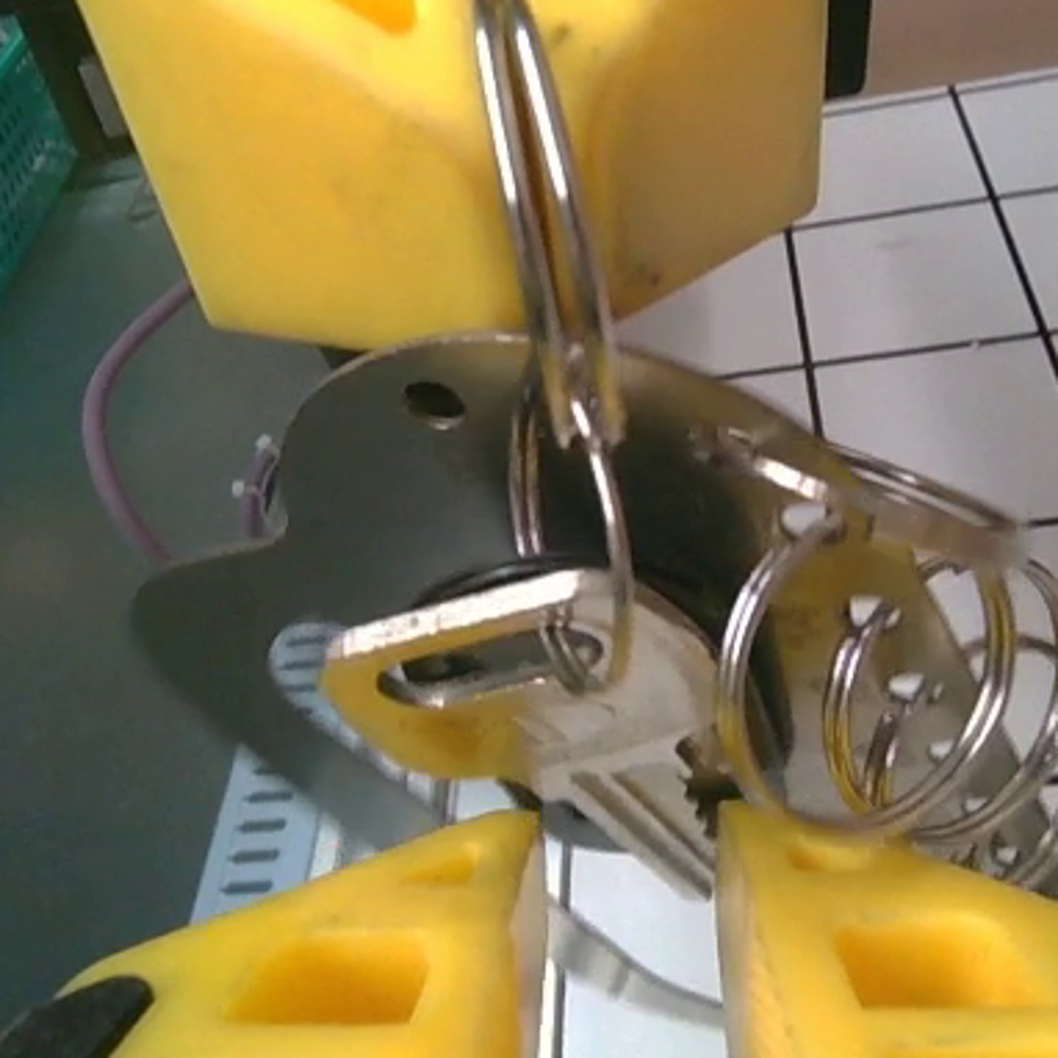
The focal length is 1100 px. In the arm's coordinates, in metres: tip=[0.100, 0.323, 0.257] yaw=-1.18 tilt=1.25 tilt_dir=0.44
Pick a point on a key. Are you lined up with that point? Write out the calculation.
Key: pixel (455, 663)
Spot straight below the gripper: (630, 863)
Error right in the image ≈ -0.007 m
Error up in the image ≈ 0.002 m
Image right, in the arm's axes = (cos(yaw), sin(yaw)) = (cos(-1.18), sin(-1.18)) = (0.381, -0.925)
Image up, in the arm's axes = (-sin(yaw), cos(yaw)) = (0.925, 0.381)
Move = error right * image right + error up * image up = -0.007 * (0.381, -0.925) + 0.002 * (0.925, 0.381) = (-0.001, 0.007) m
New position = tip + move = (0.100, 0.323) + (-0.001, 0.007) = (0.099, 0.330) m
Distance to move = sqrt((-0.001)^2 + 0.007^2) = 0.007 m
Lined up (within 0.02 m)? 0.007 < 0.02, so yes
